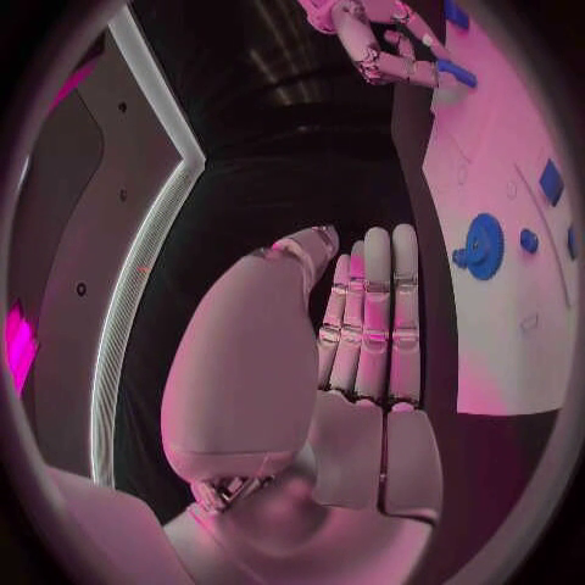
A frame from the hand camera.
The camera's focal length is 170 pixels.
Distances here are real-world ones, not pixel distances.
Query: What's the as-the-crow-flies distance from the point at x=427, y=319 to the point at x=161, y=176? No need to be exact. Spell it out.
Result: seven feet
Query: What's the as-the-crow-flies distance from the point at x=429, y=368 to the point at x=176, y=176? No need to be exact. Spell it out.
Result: seven feet
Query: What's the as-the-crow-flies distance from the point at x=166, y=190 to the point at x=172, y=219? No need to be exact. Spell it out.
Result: one foot
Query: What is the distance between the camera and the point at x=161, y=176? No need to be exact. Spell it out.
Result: four feet
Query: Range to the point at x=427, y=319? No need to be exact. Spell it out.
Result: one foot
